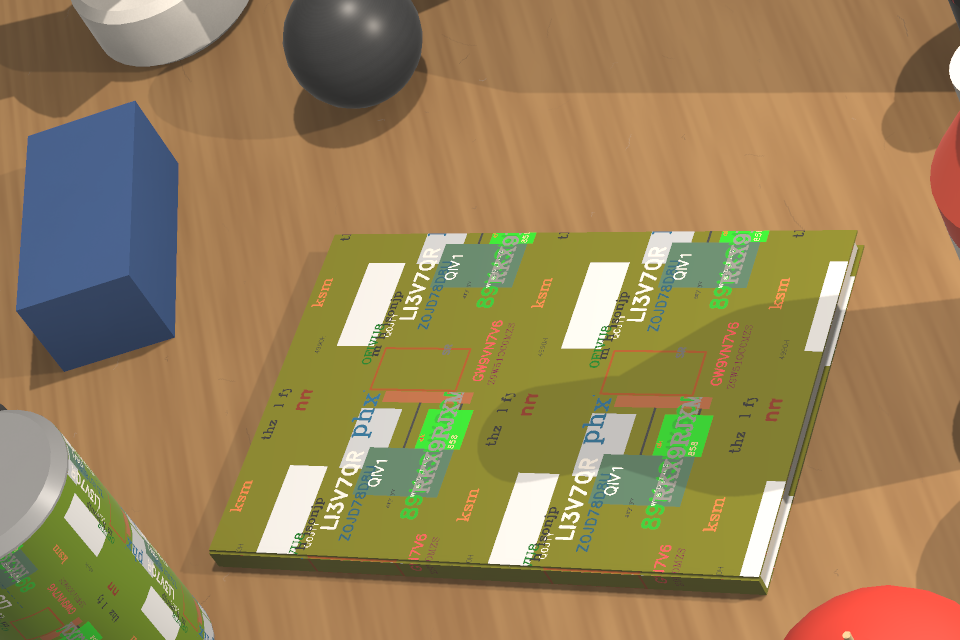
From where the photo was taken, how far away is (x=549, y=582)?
41.43 inches

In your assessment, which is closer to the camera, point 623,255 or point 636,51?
point 623,255

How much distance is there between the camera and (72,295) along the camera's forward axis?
1.181m

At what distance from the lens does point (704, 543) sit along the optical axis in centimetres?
102.6

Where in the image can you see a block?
[99,237]

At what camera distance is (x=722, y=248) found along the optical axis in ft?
3.631

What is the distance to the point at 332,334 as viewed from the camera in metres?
1.155

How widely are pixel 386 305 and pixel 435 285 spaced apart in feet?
0.067

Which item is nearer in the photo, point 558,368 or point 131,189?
point 558,368

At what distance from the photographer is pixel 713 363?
1.074 m

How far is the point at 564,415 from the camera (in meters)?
1.086

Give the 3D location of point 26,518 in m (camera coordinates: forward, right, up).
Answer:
(0.995, -0.149, -0.065)

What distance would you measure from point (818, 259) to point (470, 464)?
145mm

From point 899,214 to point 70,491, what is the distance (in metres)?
0.317

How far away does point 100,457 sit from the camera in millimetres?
1176

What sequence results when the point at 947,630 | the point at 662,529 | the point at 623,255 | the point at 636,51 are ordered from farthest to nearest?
the point at 636,51
the point at 623,255
the point at 662,529
the point at 947,630

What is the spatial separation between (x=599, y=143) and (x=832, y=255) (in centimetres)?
13.2

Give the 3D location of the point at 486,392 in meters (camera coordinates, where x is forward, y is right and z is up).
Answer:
(1.107, 0.002, -0.026)
